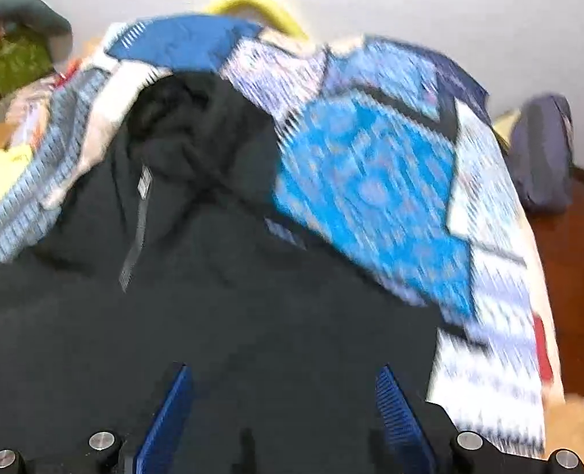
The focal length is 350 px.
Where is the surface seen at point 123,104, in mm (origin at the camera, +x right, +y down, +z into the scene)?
(-249, -207, 465)

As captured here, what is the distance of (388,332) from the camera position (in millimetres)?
258

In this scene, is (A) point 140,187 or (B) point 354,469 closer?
(B) point 354,469

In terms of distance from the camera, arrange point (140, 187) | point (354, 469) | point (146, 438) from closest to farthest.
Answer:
point (146, 438) → point (354, 469) → point (140, 187)

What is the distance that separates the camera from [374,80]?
0.455 m

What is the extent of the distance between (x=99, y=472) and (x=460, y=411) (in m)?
0.266

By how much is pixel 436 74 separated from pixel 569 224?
1075mm

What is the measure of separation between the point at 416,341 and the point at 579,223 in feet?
4.657

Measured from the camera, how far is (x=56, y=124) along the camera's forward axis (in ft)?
1.512

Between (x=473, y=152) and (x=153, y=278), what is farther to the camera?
(x=473, y=152)

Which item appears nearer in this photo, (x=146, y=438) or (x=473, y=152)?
(x=146, y=438)

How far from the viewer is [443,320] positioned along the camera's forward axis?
292mm

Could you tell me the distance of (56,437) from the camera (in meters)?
0.178

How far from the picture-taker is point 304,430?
0.657ft

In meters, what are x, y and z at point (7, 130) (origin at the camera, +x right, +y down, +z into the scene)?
(-0.691, -0.292, 0.636)

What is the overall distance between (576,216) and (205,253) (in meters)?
1.558

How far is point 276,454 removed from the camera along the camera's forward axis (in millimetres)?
189

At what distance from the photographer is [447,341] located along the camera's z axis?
27.8cm

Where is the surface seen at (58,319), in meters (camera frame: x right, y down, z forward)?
(-0.194, 0.063, 0.242)

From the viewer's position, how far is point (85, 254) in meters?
0.278

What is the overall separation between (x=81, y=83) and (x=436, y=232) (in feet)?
1.812

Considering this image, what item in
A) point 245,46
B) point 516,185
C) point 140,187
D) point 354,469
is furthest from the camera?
point 516,185

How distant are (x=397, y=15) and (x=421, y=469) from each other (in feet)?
4.427
